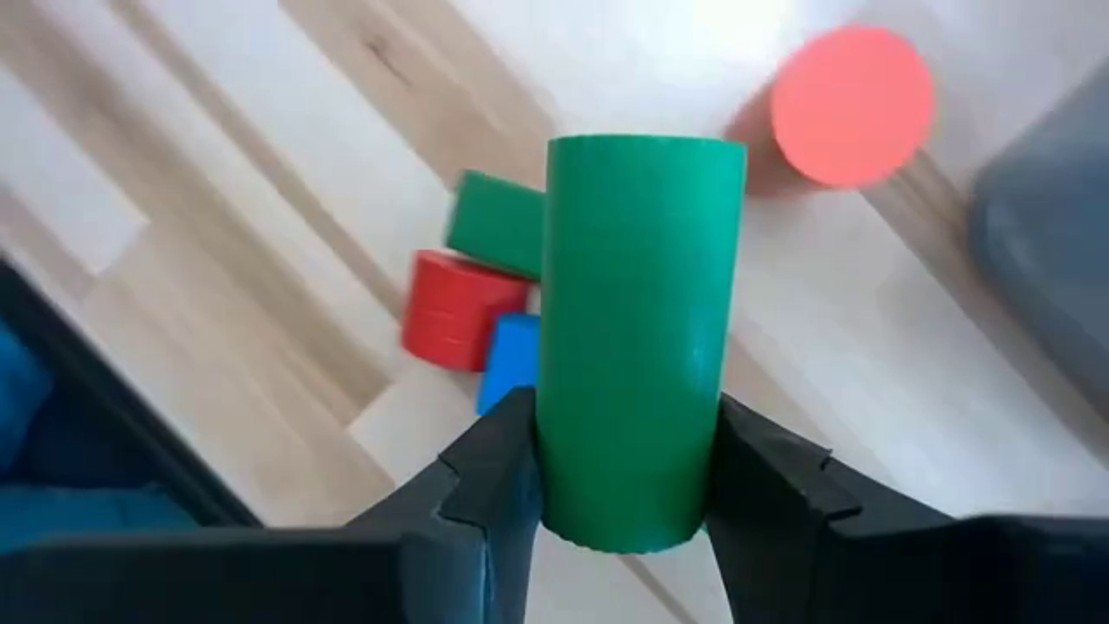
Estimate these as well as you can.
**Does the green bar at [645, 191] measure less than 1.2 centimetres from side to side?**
no

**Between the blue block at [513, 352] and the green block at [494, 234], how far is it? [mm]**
roughly 36 millimetres

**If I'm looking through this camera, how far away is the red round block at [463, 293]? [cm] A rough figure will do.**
About 17 centimetres.

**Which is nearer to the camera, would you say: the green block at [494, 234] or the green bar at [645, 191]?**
The green bar.

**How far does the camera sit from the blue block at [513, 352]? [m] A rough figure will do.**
Depth: 0.16 metres.

